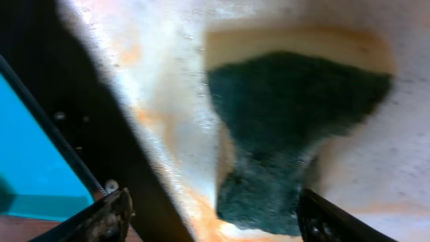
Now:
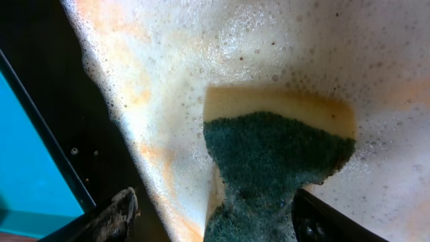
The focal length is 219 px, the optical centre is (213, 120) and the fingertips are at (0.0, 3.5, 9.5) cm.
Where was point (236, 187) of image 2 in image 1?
[247, 148]
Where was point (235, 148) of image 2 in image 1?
[244, 100]
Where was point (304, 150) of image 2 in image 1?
[329, 95]
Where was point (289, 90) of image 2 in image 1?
[304, 23]
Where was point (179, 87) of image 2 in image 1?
[173, 37]
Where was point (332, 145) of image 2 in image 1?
[368, 84]
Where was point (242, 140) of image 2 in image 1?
[252, 91]
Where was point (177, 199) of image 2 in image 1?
[182, 168]
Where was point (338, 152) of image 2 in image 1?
[375, 91]
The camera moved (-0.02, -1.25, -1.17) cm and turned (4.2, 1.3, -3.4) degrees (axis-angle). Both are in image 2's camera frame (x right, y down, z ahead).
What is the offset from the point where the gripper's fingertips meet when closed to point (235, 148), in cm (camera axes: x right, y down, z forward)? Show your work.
Match in image 1: (244, 100)
Lens distortion: small
Without the rotation = (244, 100) rotated by (-4.2, -1.3, 3.4) degrees = (239, 118)
Parallax in y = 118 - 148 = -30 px
Pixels from centre = 118 - 120 = -2 px
Depth = (focal length · move down - pixels from centre · move ahead) / parallax = (219 · (-1.25) - (-2) · (-1.17)) / (-30) = (-273.75 - 2.34) / (-30) = -276.09 / (-30) = 9.2 cm
Right of the camera = (x - centre x) · depth / focal length = (235 - 213) · 9.2 / 219 = 0.9 cm
Down from the camera = (y - centre y) · depth / focal length = (148 - 120) · 9.2 / 219 = 1.2 cm
Offset = (right, down, depth) - fingertips = (0.9, 1.2, 9.2) - (0.0, 3.5, 9.5) = (0.9, -2.3, -0.3) cm
Between the fingers? no
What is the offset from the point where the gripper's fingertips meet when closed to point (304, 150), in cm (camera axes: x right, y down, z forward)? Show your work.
Match in image 1: (329, 95)
Lens distortion: small
Without the rotation = (329, 95) rotated by (-4.2, -1.3, 3.4) degrees = (323, 118)
Parallax in y = 118 - 150 = -32 px
Pixels from centre = 118 - 120 = -2 px
Depth = (focal length · move down - pixels from centre · move ahead) / parallax = (219 · (-1.25) - (-2) · (-1.17)) / (-32) = (-273.75 - 2.34) / (-32) = -276.09 / (-32) = 8.6 cm
Right of the camera = (x - centre x) · depth / focal length = (304 - 213) · 8.6 / 219 = 3.6 cm
Down from the camera = (y - centre y) · depth / focal length = (150 - 120) · 8.6 / 219 = 1.2 cm
Offset = (right, down, depth) - fingertips = (3.6, 1.2, 8.6) - (0.0, 3.5, 9.5) = (3.6, -2.3, -0.9) cm
Between the fingers? no
